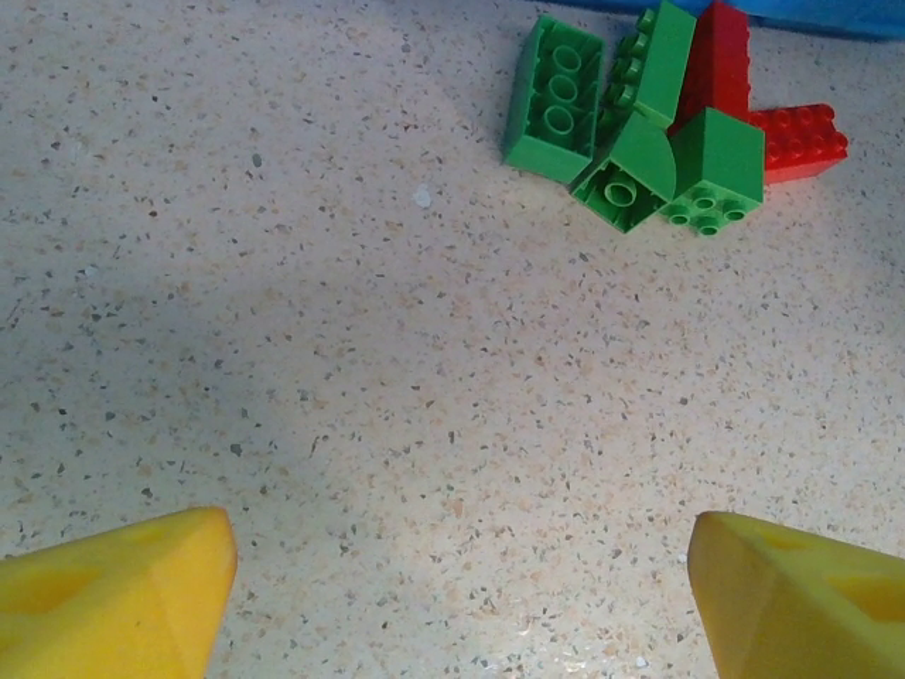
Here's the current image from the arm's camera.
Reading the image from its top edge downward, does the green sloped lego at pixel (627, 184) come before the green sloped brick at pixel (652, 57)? no
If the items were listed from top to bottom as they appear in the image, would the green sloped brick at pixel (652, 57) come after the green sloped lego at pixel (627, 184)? no
